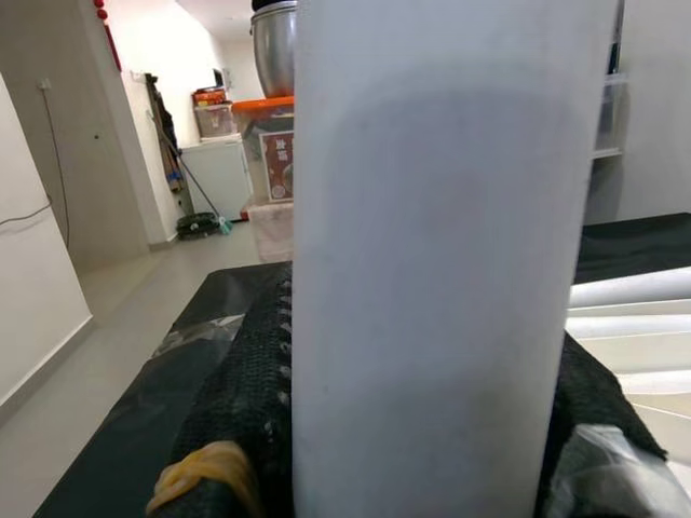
proximity winner the spot at pixel (255, 199) vs the spot at pixel (601, 481)	the spot at pixel (601, 481)
farthest of the spot at pixel (618, 122) and the spot at pixel (474, 203)	the spot at pixel (618, 122)
depth of the leg at (443, 270)	5.7 cm
viewer distance to the spot at pixel (280, 162)	117.9 cm
